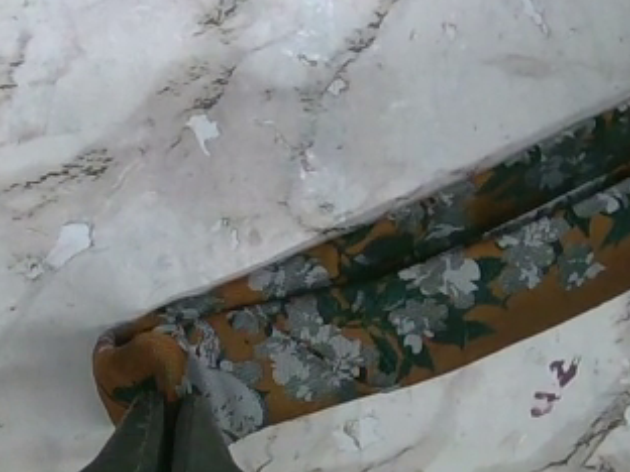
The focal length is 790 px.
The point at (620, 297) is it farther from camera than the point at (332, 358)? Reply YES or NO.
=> YES.
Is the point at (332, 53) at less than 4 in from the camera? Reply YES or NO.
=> NO.
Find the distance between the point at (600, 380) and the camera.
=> 9.9 in.
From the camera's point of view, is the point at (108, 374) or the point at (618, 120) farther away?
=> The point at (618, 120).
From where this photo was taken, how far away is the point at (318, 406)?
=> 7.9 in.
